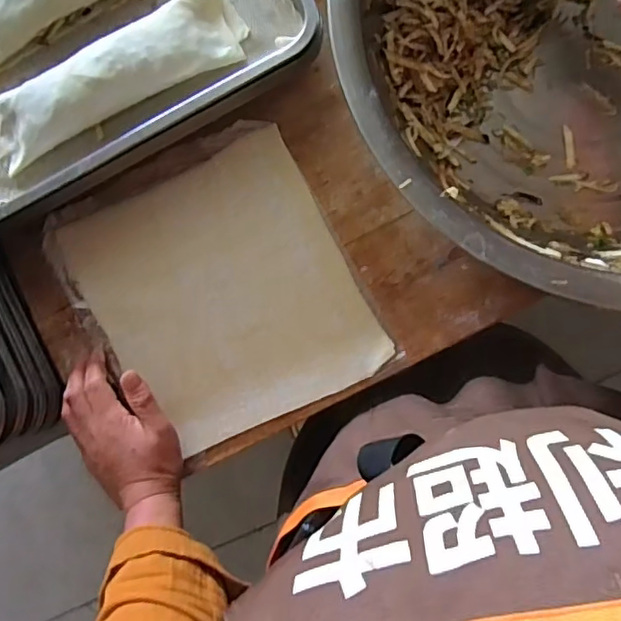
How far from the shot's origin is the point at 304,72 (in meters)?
0.531

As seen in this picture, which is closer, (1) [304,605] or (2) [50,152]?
(1) [304,605]

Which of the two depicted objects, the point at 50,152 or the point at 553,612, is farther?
the point at 50,152

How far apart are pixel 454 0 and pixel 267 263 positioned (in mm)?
300

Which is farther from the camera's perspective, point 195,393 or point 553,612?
point 195,393

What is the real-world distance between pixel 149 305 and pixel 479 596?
43.7 cm

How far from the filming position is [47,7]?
20.09 inches

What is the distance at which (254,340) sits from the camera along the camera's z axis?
1.866 feet

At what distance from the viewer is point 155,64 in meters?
0.493

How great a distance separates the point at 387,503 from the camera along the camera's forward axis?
0.919 ft

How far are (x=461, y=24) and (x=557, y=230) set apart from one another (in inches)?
8.25

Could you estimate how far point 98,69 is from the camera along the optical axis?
48.6 cm

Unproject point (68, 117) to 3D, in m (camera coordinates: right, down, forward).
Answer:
(-0.223, -0.179, 0.508)

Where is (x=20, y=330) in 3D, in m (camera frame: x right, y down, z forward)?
(-0.284, 0.017, 0.562)

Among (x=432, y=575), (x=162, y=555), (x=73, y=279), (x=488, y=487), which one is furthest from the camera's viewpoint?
(x=73, y=279)

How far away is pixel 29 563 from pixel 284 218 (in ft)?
4.696

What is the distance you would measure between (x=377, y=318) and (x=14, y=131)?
1.291ft

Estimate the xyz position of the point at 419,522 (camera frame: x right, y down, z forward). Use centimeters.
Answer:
(4.8, 9.2, 25.8)

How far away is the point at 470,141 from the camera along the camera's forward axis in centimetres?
52.8

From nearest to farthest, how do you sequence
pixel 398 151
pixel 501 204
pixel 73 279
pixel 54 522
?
pixel 398 151 → pixel 501 204 → pixel 73 279 → pixel 54 522

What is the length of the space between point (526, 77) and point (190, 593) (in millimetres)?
535

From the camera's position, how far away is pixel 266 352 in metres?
0.566

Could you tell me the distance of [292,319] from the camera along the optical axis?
561mm
